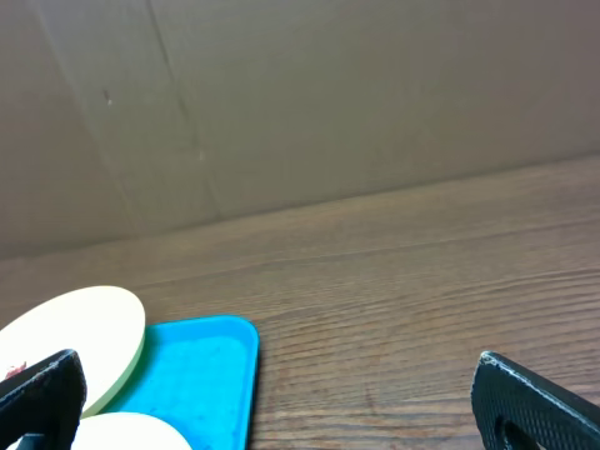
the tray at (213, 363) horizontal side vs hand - Left.
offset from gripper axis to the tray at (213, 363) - 5.8 cm to the left and 19.3 cm down.
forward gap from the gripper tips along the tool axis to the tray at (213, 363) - 20.6 cm.
